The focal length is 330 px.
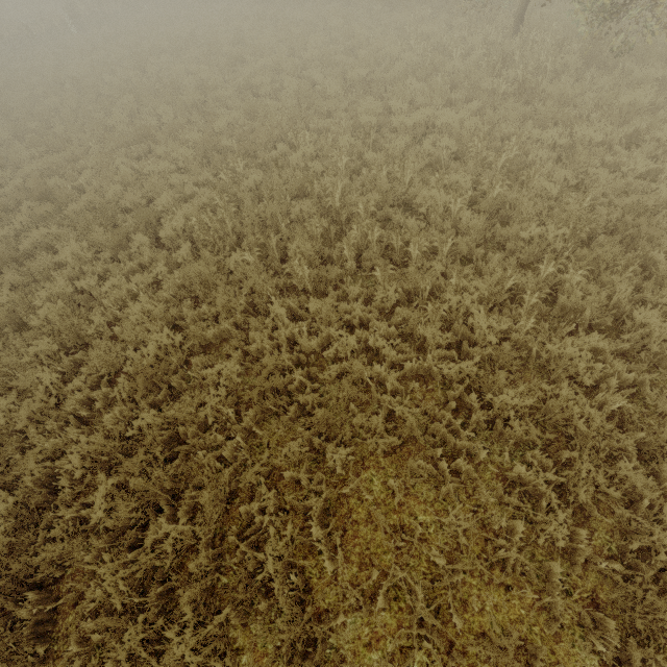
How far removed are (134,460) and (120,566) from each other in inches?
44.6

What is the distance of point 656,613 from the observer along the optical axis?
2895 millimetres

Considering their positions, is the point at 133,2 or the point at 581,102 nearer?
the point at 581,102

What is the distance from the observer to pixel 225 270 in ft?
19.7

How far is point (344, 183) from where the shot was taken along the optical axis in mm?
7145

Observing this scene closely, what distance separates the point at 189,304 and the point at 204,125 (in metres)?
7.39

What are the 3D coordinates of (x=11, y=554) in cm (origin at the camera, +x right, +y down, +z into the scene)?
(-383, 264, 398)

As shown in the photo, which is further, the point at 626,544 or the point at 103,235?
the point at 103,235

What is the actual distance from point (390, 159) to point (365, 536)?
7.33m

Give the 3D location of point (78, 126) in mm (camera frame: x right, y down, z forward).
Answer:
(-8984, -7294, 11758)

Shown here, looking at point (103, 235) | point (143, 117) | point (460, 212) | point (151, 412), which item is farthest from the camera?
point (143, 117)

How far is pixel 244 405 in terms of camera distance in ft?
16.6

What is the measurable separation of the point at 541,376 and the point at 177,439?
5244mm

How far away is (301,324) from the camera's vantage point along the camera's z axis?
214 inches

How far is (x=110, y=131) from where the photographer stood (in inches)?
470

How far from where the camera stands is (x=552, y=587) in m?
3.23

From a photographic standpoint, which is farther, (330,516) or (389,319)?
(389,319)

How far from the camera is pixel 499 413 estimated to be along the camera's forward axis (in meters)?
4.07

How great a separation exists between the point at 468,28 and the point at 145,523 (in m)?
15.3

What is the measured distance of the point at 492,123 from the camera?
784cm

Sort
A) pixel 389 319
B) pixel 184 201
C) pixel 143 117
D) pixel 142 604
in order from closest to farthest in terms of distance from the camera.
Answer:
pixel 142 604 < pixel 389 319 < pixel 184 201 < pixel 143 117

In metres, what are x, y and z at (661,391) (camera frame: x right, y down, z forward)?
(4.14, 0.73, 4.21)

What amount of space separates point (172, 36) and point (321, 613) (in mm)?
24798
